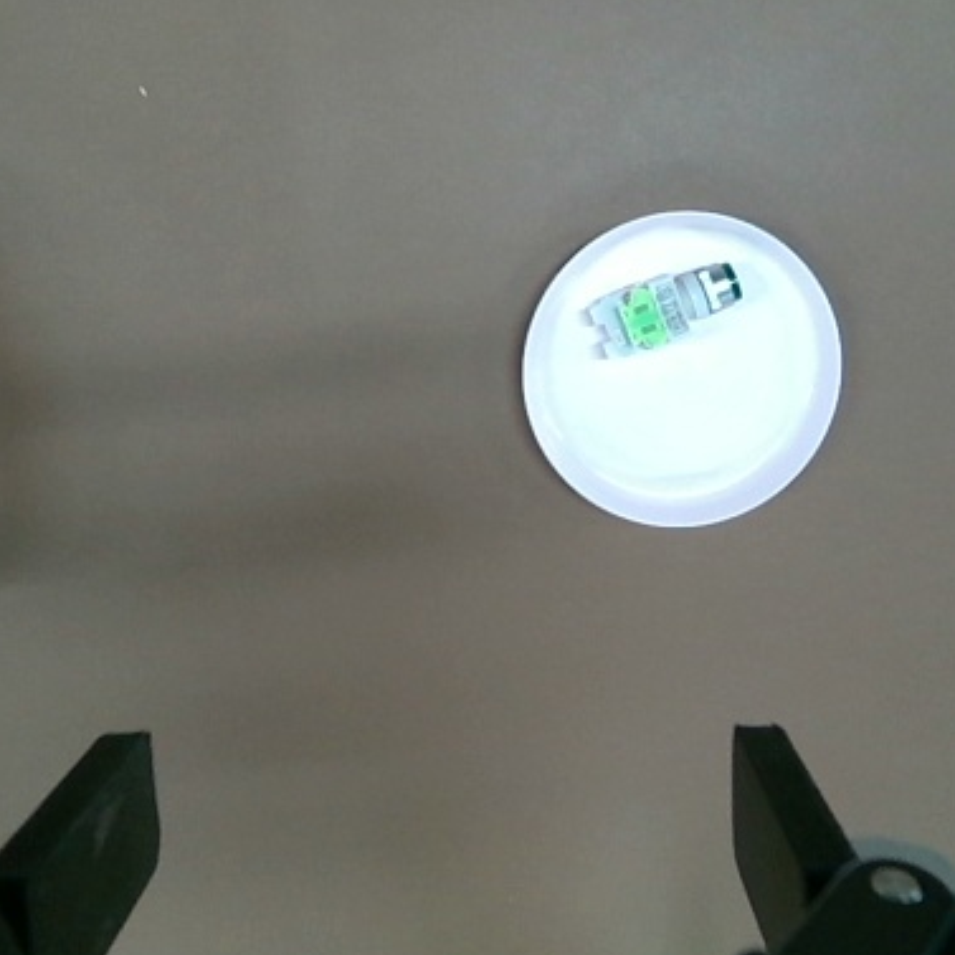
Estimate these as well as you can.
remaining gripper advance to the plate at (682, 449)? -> roughly 0.424 m
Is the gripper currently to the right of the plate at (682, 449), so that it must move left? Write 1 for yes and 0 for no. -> 0
